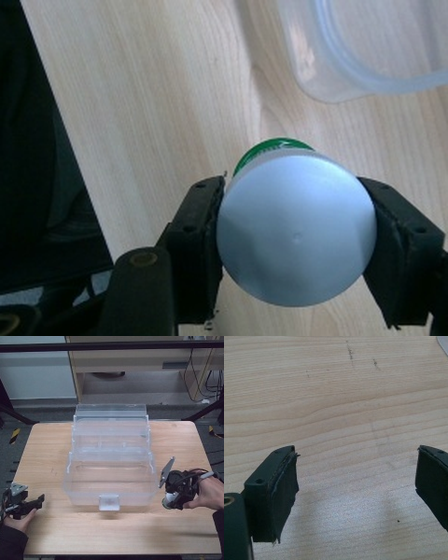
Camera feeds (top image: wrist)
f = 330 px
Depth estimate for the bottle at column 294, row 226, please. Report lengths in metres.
0.080 m.

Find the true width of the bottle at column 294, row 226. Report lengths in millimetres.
40 mm.

